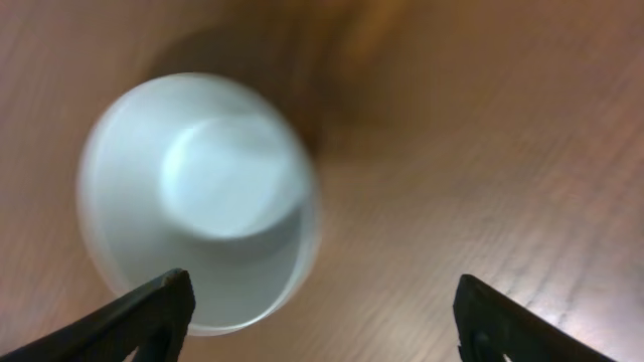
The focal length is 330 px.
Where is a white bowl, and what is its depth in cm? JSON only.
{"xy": [197, 189], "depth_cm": 19.5}
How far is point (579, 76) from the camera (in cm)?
14.4
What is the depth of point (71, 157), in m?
0.22
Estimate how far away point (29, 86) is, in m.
0.22
